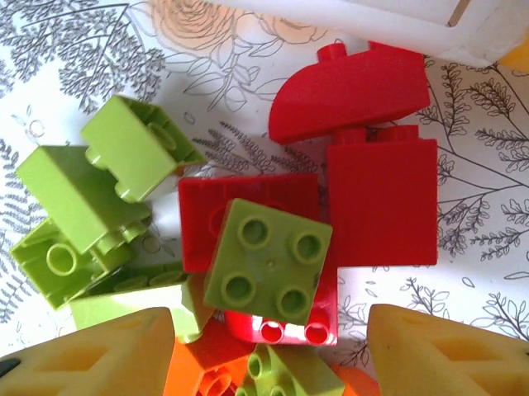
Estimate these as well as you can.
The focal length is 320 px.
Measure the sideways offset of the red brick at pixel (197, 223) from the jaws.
Left: 25 mm

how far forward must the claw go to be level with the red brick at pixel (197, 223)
29 mm

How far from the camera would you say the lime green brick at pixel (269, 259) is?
92 mm

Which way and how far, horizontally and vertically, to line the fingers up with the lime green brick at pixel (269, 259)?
Left: 1 mm; up: 17 mm

